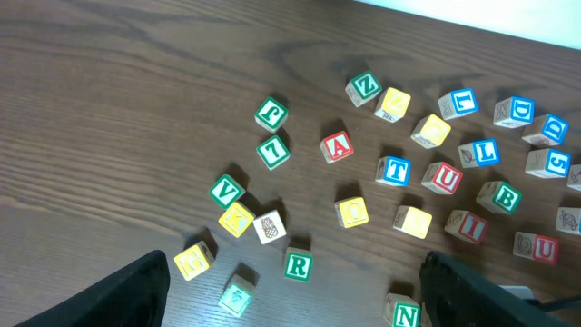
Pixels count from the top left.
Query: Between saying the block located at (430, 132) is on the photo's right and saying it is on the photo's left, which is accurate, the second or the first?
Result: the first
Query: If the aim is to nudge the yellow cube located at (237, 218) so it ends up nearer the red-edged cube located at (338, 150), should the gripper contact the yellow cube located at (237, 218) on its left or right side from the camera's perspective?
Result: left
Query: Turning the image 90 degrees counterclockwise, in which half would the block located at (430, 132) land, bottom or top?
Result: top
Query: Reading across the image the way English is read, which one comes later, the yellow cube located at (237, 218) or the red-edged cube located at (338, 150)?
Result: the red-edged cube
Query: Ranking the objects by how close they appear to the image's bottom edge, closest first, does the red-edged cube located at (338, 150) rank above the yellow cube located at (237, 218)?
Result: no
